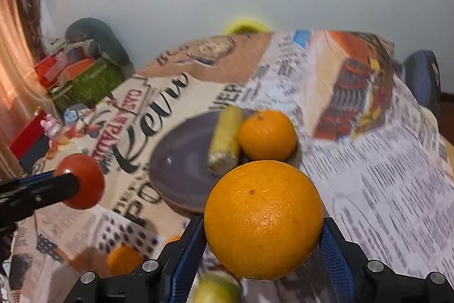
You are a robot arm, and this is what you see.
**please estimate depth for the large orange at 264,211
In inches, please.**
3.7 inches

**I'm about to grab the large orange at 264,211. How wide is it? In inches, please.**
2.2 inches

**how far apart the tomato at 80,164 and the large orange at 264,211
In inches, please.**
5.9 inches

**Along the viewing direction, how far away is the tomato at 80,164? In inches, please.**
5.3 inches

